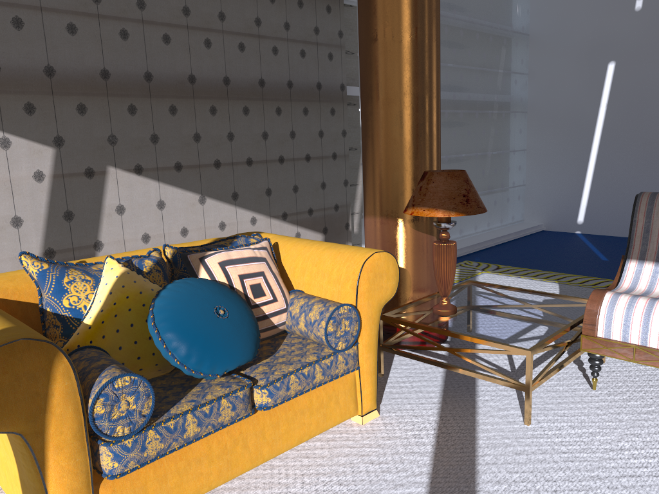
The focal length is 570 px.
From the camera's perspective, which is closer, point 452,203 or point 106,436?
point 106,436

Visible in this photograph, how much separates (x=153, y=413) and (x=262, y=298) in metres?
0.74

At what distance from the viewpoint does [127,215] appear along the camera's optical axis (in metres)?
4.00

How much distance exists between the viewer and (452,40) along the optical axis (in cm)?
635

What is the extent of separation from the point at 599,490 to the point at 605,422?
0.56 m

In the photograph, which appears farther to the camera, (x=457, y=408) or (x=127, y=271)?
(x=457, y=408)

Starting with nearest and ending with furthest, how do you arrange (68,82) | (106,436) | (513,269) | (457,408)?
(106,436)
(457,408)
(68,82)
(513,269)

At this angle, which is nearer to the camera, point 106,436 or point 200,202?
point 106,436

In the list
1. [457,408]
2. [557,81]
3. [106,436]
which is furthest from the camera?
[557,81]

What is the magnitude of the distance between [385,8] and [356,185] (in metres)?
2.65

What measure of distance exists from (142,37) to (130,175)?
96 cm

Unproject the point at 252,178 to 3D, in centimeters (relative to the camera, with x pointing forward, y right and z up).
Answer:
(475, -74, 62)

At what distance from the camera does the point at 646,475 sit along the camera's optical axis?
2.23m

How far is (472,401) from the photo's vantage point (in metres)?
2.90

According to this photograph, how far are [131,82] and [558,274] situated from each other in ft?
13.2

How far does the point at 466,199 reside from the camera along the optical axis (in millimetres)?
2901

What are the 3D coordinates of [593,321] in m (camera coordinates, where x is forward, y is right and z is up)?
(2.87, 1.27, -0.35)

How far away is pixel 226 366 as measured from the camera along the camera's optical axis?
84.1 inches

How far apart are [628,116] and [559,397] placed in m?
5.26

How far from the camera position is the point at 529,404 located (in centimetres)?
262

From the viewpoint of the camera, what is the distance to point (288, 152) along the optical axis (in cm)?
500

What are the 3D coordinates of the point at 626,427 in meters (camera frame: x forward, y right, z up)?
(2.59, 1.29, -0.79)

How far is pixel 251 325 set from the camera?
2307mm
